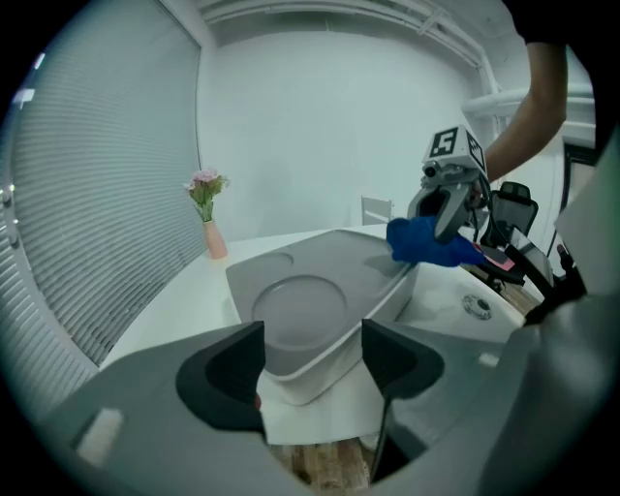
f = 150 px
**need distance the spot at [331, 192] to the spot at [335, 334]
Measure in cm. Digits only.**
109.4

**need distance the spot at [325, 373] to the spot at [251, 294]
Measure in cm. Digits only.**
10.8

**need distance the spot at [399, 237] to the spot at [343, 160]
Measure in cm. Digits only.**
106.5

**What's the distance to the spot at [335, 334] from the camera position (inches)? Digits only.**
4.2

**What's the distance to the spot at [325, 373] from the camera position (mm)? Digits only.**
101

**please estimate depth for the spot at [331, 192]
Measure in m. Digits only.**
1.072

